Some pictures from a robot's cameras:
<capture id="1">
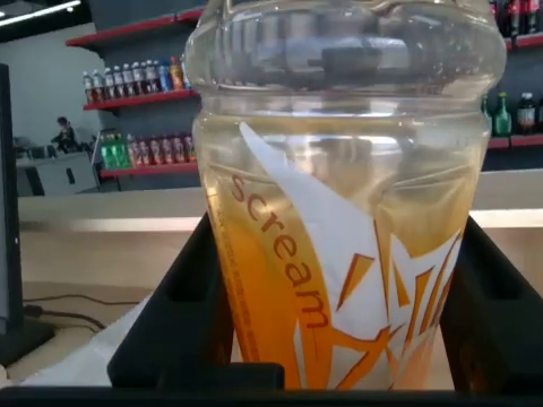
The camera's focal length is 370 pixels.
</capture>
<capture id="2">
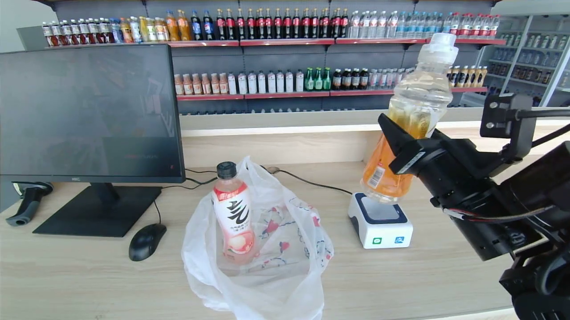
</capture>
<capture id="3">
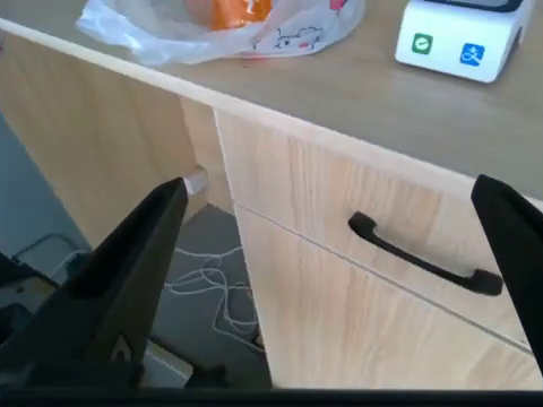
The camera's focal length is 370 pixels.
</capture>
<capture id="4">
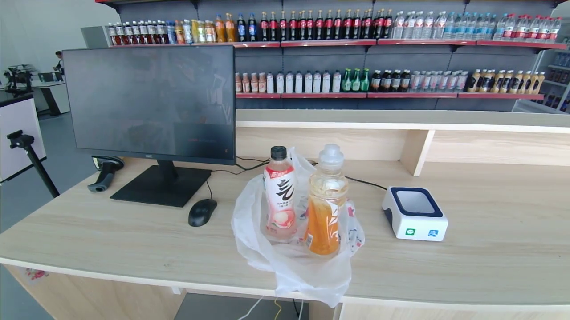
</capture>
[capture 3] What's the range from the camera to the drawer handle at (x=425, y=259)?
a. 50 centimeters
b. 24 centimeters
b. 24 centimeters

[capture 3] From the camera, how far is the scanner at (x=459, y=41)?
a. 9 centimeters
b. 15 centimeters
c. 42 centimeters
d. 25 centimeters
d. 25 centimeters

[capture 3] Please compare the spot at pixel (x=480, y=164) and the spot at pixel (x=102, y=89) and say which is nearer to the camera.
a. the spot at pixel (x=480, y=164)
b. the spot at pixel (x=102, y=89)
a. the spot at pixel (x=480, y=164)

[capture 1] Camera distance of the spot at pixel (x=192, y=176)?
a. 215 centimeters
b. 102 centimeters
a. 215 centimeters

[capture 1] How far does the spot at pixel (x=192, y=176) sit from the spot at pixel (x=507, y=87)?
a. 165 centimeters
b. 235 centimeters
a. 165 centimeters

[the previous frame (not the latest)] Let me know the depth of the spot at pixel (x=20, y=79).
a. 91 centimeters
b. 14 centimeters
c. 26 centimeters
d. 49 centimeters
a. 91 centimeters

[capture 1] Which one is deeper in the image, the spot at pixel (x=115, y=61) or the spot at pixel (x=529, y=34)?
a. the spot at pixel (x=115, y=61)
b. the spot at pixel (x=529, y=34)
a. the spot at pixel (x=115, y=61)

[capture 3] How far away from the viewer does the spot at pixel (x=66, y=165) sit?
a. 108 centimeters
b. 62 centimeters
a. 108 centimeters

